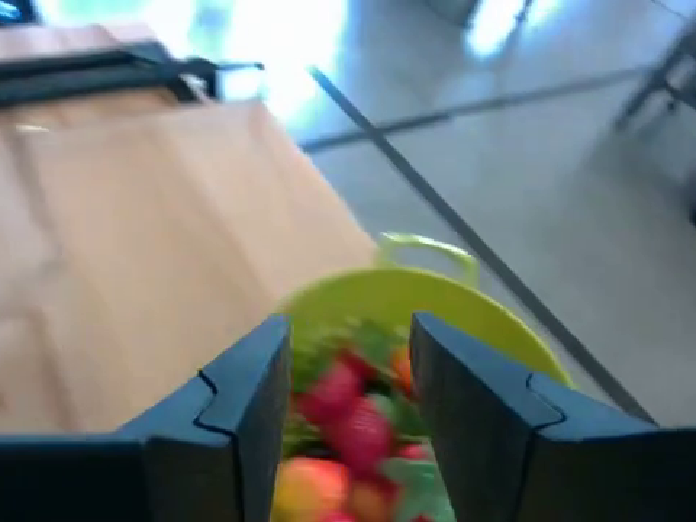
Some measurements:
(1) is pixel (231, 326) more distant from the lens than pixel (519, 54)
Answer in JSON.
Solution: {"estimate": false}
(2) Depth of pixel (580, 311) from the viewer (centimetres)? Answer in JSON.
Solution: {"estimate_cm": 173.0}
(3) Work out how far pixel (216, 126) is from the camera's viewpoint. Report lengths in centimetres. Answer in JSON.
Solution: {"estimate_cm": 38.0}
